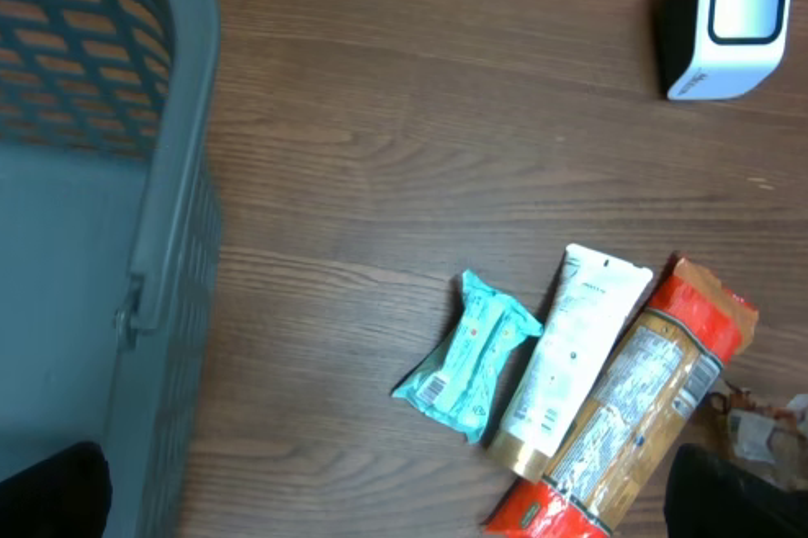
what sideways move puts the gripper in line with the tube near (604, 282)? No need to be exact. Tell me briefly.
Close to 196 millimeters right.
If the hand keeps moving straight where it points, how far until the fingertips are level with the teal packet? No need to be exact. Tell me briefly.
About 285 millimeters, forward only.
Whether the teal packet is to the gripper's right. (Y/N)
Y.
